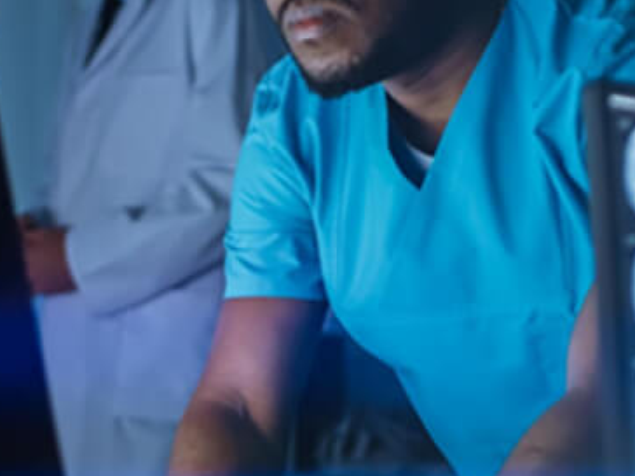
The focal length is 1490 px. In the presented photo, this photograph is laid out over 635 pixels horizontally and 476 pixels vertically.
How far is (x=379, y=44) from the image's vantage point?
1.40 meters

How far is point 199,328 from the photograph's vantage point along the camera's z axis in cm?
207

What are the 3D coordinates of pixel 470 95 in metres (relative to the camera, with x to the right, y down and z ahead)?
(0.13, -0.13, 1.32)

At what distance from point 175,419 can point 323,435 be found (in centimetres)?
24

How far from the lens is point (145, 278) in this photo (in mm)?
2036

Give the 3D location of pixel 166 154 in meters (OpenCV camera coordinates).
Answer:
(-0.22, -0.12, 2.13)

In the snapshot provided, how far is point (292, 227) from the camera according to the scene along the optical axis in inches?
53.1

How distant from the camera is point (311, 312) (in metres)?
1.34

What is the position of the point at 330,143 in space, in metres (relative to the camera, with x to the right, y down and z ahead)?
(0.01, -0.08, 1.35)

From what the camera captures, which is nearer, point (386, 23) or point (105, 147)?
point (386, 23)

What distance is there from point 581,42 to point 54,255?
1052 mm

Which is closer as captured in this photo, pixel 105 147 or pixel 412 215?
pixel 412 215

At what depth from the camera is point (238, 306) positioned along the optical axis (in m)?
1.35

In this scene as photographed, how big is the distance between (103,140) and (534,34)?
1.07m

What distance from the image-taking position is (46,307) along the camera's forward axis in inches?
91.2

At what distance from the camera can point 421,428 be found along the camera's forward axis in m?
2.10

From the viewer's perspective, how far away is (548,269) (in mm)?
1275

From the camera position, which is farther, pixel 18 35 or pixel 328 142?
pixel 18 35

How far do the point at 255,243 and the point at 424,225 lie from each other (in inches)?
6.2

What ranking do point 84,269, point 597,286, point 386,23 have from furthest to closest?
1. point 84,269
2. point 386,23
3. point 597,286

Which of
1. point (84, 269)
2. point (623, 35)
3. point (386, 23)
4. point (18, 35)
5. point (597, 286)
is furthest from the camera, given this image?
point (18, 35)

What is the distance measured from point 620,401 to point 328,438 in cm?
160

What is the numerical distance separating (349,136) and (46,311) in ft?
3.62
